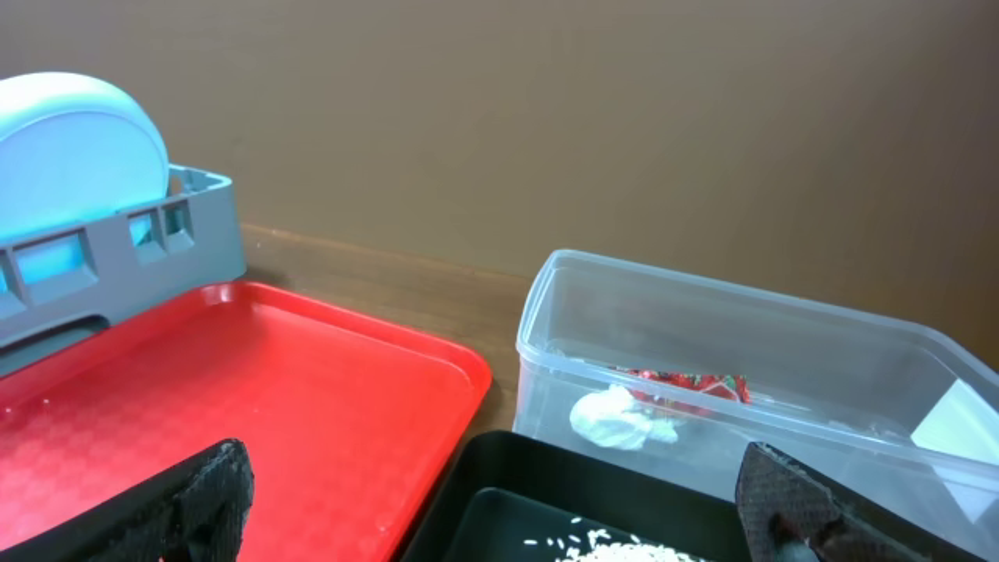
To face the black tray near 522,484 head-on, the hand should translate 0.6 in right and 7.2 in down.
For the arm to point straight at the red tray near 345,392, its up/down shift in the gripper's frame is 6.7 in down.
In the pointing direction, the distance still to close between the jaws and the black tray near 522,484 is 6.6 in.
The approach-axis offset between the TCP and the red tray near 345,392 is 9.7 in.
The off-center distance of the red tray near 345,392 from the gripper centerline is 4.6 in left.
